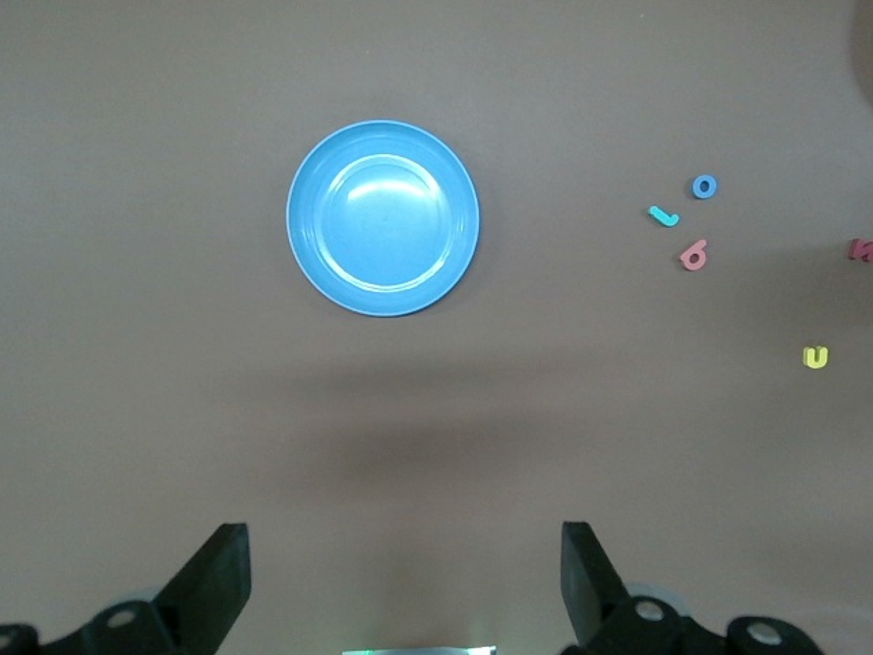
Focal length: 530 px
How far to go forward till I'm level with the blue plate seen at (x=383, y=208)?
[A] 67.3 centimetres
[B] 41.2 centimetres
B
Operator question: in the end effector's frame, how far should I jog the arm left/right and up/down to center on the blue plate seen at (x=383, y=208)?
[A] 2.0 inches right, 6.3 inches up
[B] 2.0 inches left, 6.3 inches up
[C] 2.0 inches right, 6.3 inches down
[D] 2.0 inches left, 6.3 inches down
B
